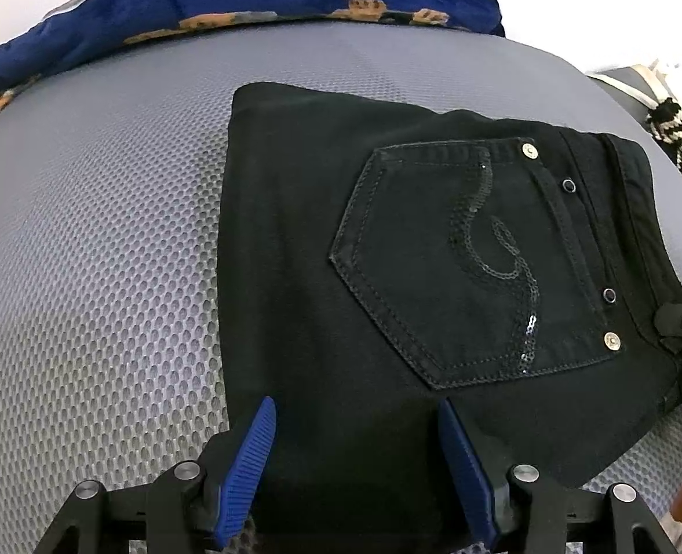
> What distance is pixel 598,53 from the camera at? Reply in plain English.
The camera is 537mm from pixel 598,53.
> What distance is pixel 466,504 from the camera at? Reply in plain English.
The camera is 71mm from pixel 466,504.
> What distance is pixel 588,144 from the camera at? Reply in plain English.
The camera is 169mm from pixel 588,144.
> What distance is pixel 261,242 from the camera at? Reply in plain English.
The camera is 144mm from pixel 261,242.
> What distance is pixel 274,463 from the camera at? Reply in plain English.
The camera is 109mm from pixel 274,463.
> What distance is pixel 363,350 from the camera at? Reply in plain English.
The camera is 126mm from pixel 363,350.
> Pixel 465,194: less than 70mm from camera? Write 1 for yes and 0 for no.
0
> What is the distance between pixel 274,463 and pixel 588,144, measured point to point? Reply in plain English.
Straight line: 236mm.
